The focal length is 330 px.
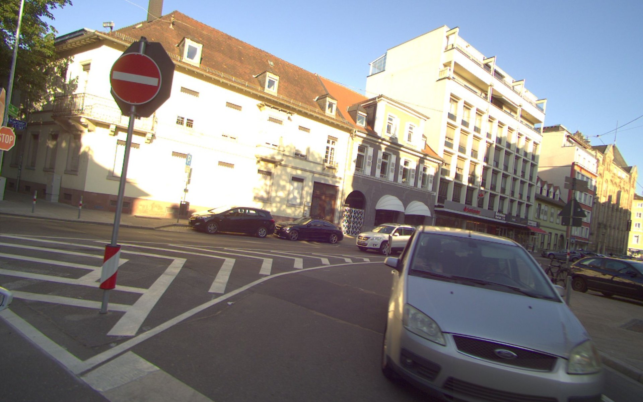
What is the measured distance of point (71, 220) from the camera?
13.3 metres

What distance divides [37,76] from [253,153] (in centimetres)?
1098

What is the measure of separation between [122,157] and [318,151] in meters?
12.8

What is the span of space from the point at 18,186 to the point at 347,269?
2265 centimetres

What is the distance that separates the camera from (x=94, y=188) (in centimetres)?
1677

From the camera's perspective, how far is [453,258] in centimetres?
559

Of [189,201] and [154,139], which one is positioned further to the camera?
[189,201]

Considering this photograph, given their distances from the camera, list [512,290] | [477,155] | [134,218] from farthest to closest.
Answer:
[477,155], [134,218], [512,290]

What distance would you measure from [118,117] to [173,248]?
11263 millimetres

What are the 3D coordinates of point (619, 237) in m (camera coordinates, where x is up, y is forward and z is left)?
(-6.13, 76.78, -68.78)

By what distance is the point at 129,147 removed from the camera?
694 inches

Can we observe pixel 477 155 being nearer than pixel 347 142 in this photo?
No

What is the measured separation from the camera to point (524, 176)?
155 ft

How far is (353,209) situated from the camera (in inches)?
1091

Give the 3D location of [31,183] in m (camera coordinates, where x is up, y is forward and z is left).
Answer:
(1.52, 19.86, 17.52)

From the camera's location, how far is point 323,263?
36.0 ft

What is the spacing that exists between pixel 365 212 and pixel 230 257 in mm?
20028

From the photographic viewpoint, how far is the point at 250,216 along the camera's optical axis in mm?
18381

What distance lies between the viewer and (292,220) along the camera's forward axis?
23.8 meters

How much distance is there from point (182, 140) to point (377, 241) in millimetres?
12343

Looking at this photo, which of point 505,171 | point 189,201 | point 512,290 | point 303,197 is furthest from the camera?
point 505,171

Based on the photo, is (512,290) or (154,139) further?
(154,139)

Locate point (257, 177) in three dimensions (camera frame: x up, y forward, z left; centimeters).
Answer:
(211, 2214, 439)
